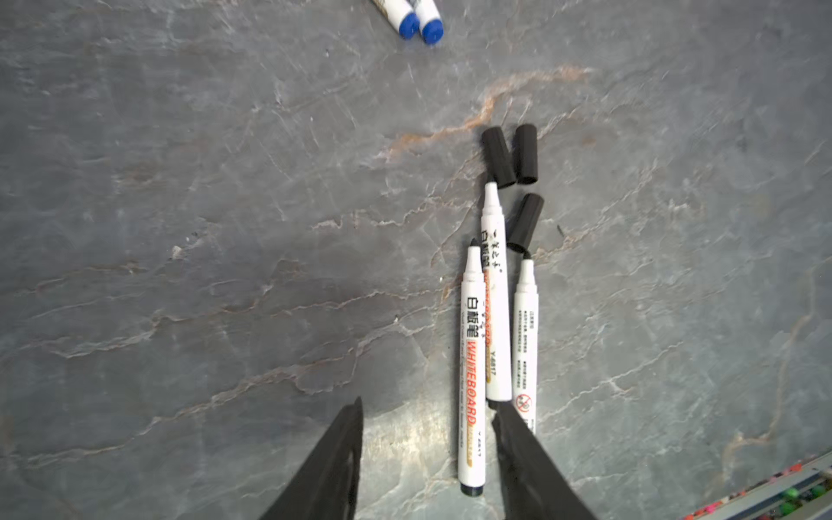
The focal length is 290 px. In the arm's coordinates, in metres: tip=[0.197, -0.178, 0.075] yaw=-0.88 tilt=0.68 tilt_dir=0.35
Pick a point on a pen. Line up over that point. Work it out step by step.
Pen: pixel (472, 291)
Spot straight below the gripper: (386, 379)
Offset right in the image ≈ 0.046 m
Offset up in the image ≈ 0.044 m
Image right, in the arm's axes = (cos(yaw), sin(yaw)) = (cos(-0.88), sin(-0.88)) = (0.637, -0.771)
Image up, in the arm's axes = (-sin(yaw), cos(yaw)) = (0.771, 0.637)
Move = offset right * image right + offset up * image up = 0.046 * (0.637, -0.771) + 0.044 * (0.771, 0.637) = (0.063, -0.007) m
Goal = tip + move = (0.197, -0.178) + (0.063, -0.007) = (0.260, -0.185) m
Distance to move = sqrt(0.063^2 + (-0.007)^2) = 0.063 m
Lined up before the move (within 0.02 m)? 0.063 >= 0.02, so no
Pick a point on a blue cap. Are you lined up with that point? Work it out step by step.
Blue cap: pixel (408, 27)
Spot straight below the gripper: (386, 379)
Offset right in the image ≈ 0.007 m
Offset up in the image ≈ 0.191 m
Image right, in the arm's axes = (cos(yaw), sin(yaw)) = (cos(-0.88), sin(-0.88)) = (0.637, -0.771)
Image up, in the arm's axes = (-sin(yaw), cos(yaw)) = (0.771, 0.637)
Move = offset right * image right + offset up * image up = 0.007 * (0.637, -0.771) + 0.191 * (0.771, 0.637) = (0.152, 0.116) m
Goal = tip + move = (0.197, -0.178) + (0.152, 0.116) = (0.349, -0.062) m
Distance to move = sqrt(0.152^2 + 0.116^2) = 0.191 m
Lined up (within 0.02 m)? 0.191 >= 0.02, so no
